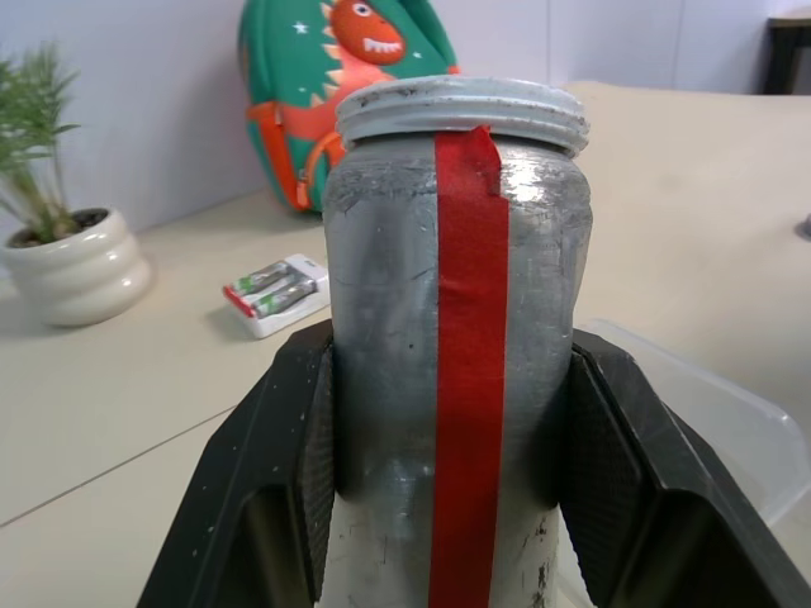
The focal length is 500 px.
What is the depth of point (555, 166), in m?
0.07
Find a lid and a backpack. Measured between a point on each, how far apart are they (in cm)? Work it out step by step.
Lid: pixel (520, 108), depth ≈ 7.0 cm
Backpack: pixel (308, 51), depth ≈ 49.8 cm
Gap across the image ≈ 25.4 cm
Depth gap = 49.8 - 7.0 = 42.8 cm
Total distance = sqrt(gap across the image^2 + depth gap^2) = sqrt(25.4^2 + 42.8^2) = 49.8 cm
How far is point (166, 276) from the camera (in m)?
0.48
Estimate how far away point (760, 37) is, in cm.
109.0
